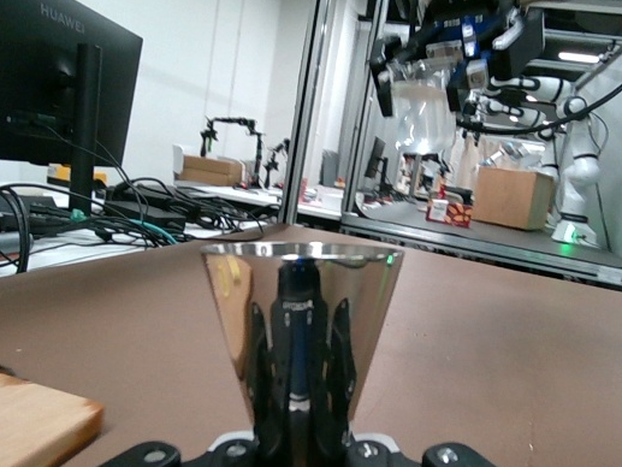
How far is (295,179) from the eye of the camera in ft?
4.228

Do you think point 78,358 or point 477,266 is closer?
point 78,358

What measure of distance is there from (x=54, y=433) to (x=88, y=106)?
2.538 ft

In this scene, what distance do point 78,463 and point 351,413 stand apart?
22.5cm

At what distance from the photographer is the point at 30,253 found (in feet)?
2.154

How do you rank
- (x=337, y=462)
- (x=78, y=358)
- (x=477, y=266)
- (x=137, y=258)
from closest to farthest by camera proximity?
(x=337, y=462) → (x=78, y=358) → (x=137, y=258) → (x=477, y=266)

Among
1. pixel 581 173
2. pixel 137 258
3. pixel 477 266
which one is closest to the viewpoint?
pixel 137 258

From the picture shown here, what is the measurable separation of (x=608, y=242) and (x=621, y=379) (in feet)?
6.385

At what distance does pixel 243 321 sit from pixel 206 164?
2533mm

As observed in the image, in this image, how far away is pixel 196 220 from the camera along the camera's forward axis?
110.2 cm

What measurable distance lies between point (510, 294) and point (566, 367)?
37.0cm

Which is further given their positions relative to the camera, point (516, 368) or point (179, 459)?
point (516, 368)

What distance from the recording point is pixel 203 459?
115 mm

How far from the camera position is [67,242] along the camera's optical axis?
30.13 inches

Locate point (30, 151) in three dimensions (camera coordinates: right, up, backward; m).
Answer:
(-0.518, 0.152, -0.892)

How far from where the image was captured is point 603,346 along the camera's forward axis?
62.3 cm

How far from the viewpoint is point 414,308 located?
669 millimetres

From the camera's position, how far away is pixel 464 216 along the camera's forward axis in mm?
2263

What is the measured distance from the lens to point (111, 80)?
41.19 inches

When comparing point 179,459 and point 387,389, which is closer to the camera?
point 179,459

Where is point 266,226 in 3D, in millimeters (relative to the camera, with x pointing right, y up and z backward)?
(-114, 17, -1224)

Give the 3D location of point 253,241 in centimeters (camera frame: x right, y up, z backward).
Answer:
(-12.2, -1.7, -101.1)
